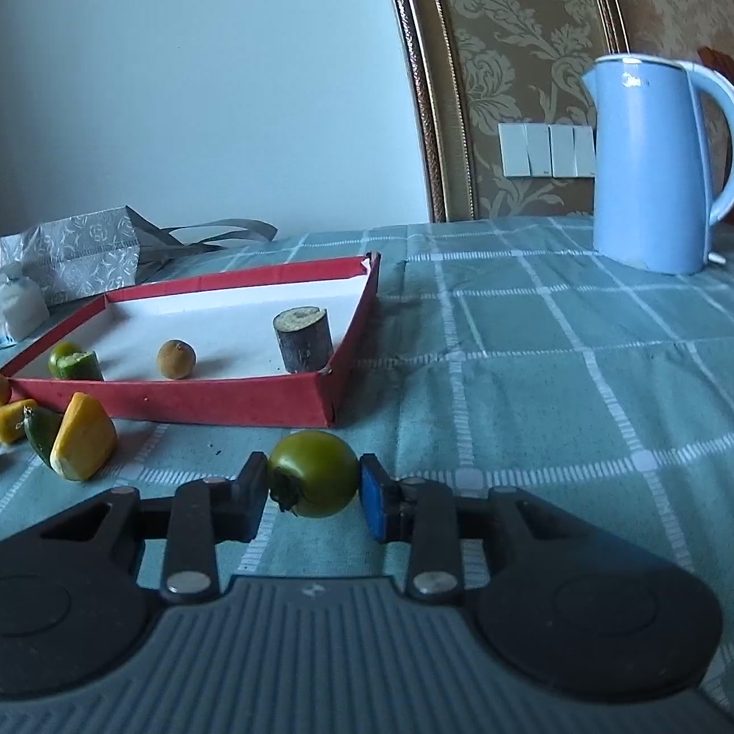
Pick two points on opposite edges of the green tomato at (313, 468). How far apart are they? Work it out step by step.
Physical size ≈ 2.9 cm
Endpoints: (313, 429), (313, 518)
Size in pixels = 518 - 429 = 89 px
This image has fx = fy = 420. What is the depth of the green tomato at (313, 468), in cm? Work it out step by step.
Depth = focal length · physical size / size in pixels = 420 · 2.9 / 89 = 13.7 cm
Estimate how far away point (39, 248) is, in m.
0.54
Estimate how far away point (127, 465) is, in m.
0.22
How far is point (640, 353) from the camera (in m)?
0.21
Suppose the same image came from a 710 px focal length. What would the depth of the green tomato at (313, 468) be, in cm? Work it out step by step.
Depth = focal length · physical size / size in pixels = 710 · 2.9 / 89 = 23.1 cm
